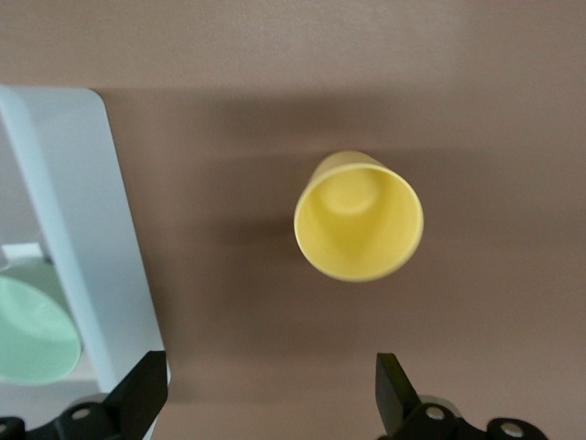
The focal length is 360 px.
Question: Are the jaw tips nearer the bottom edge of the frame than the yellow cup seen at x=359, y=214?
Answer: yes

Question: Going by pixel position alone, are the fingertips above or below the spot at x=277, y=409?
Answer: above

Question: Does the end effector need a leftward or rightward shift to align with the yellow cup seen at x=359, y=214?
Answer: right

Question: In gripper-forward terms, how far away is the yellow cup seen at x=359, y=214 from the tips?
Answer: 13.2 centimetres

